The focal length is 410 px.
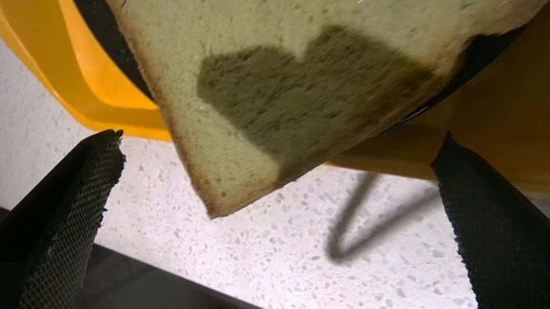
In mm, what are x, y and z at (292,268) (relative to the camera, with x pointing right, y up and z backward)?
(9, -58, -210)

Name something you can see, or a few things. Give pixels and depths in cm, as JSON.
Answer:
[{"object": "bread", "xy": [313, 18], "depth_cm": 11.5}]

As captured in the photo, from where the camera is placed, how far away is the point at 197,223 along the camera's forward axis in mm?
241

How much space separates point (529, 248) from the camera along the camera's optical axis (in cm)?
8.6

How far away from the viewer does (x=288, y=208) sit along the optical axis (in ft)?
0.638

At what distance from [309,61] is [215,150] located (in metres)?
0.048

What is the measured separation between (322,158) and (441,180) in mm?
37

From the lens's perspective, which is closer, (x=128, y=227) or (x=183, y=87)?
(x=183, y=87)

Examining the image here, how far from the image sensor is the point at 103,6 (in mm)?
172

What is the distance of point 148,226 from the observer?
0.274 m

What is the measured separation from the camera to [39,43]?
224 mm

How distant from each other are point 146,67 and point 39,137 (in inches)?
8.27

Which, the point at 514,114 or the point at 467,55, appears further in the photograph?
the point at 514,114

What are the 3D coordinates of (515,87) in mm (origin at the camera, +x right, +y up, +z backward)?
(68, 19, -125)

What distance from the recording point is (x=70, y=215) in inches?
3.34

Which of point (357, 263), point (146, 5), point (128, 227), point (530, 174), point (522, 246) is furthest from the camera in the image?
point (128, 227)

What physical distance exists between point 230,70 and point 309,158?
3.9 cm

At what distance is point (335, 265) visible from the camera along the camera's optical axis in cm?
19.3
